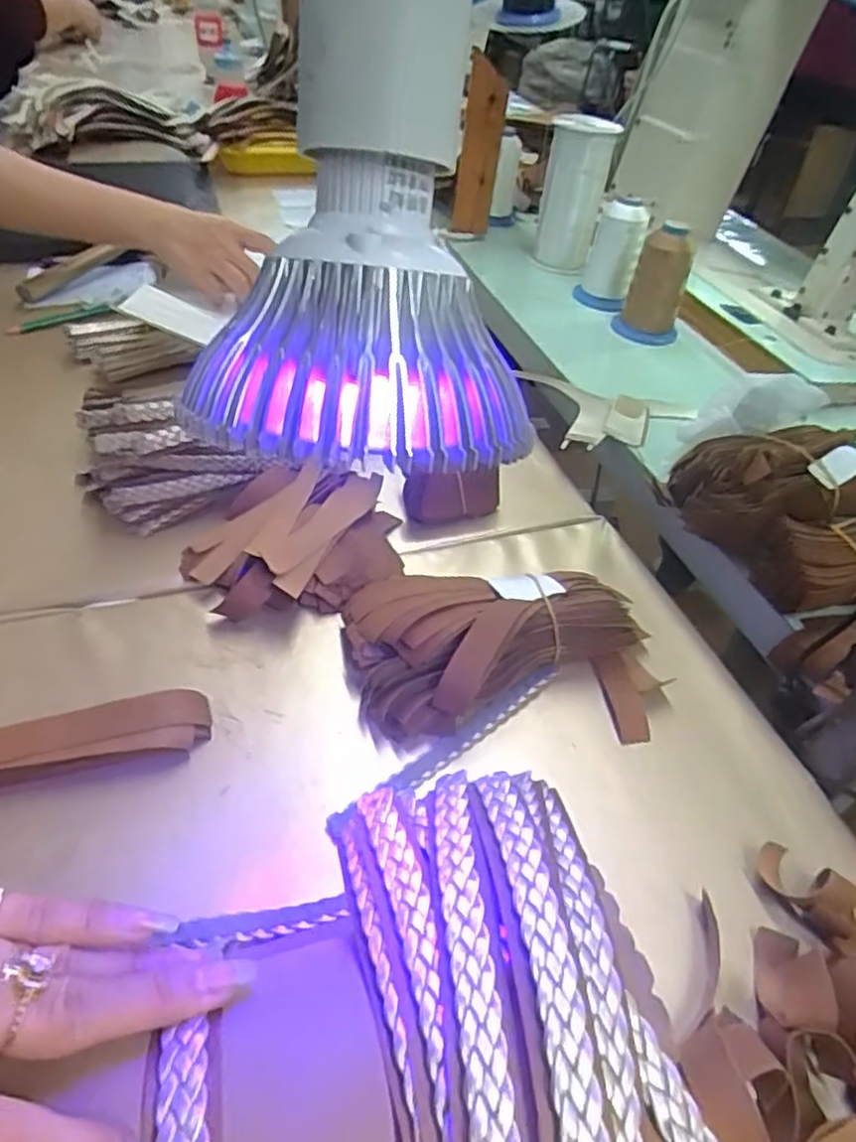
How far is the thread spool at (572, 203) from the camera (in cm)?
80.5
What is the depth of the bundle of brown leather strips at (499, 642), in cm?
42.6
